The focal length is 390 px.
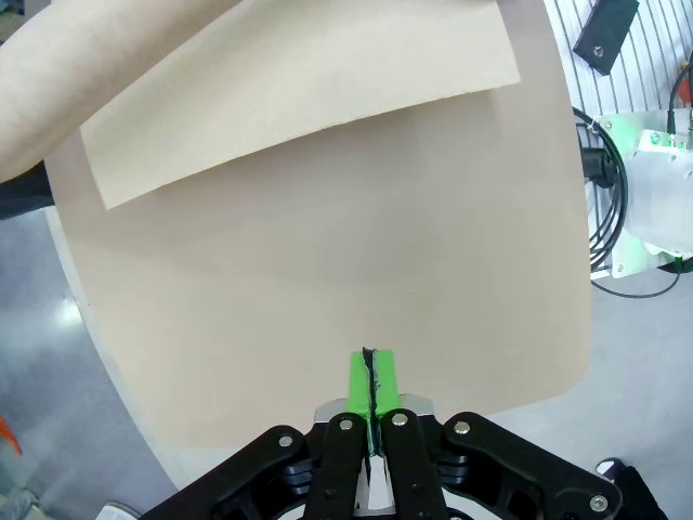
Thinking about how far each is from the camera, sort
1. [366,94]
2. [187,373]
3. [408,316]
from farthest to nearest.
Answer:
[187,373] → [408,316] → [366,94]

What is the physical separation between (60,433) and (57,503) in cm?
122.4

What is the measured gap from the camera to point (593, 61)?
0.40 meters

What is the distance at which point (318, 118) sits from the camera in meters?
0.24

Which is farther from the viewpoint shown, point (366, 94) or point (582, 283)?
point (582, 283)

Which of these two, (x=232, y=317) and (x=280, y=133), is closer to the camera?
(x=280, y=133)

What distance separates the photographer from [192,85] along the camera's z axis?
0.782ft

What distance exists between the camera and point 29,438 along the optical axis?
1974 mm

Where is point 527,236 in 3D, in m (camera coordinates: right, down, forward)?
(0.181, -0.028, 0.356)

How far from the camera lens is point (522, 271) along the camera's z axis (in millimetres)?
367

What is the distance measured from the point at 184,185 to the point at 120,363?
0.27 meters

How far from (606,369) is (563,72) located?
1.12 meters

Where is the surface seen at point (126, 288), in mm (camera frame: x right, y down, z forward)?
(-260, 28, 419)

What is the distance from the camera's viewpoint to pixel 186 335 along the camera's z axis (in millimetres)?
430

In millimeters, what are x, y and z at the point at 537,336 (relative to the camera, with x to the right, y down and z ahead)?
(212, 78, 389)

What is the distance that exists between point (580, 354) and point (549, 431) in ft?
3.64

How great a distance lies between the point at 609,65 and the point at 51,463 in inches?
135.58

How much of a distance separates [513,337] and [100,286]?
1.609ft

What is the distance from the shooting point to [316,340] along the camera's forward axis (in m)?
0.41

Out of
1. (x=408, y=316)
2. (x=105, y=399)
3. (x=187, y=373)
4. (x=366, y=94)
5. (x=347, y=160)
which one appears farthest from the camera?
(x=105, y=399)

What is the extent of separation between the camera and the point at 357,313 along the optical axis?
39.8 cm

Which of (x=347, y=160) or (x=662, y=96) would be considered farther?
(x=662, y=96)

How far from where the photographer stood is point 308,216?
37.2 centimetres
